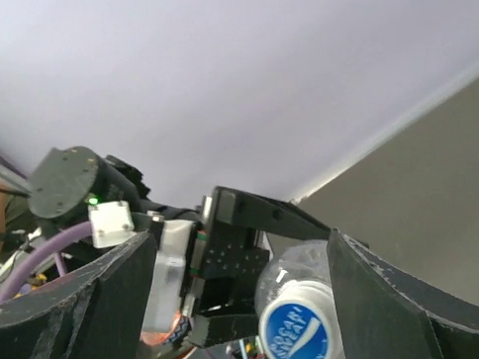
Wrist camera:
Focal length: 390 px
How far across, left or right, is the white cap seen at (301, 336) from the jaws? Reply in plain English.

The TCP must translate sideways to align with the white cap seen at (301, 336), by 0.9 in to the right.

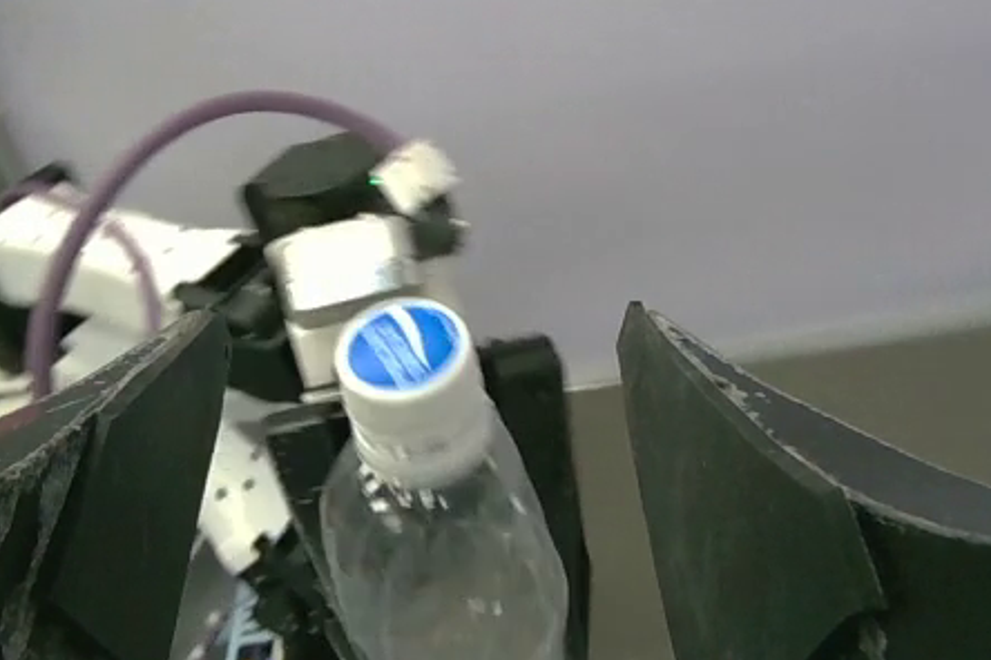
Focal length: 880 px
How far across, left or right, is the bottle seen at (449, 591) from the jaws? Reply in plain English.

The TCP must translate sideways to align with the bottle seen at (449, 591), by 0.2 in to the right.

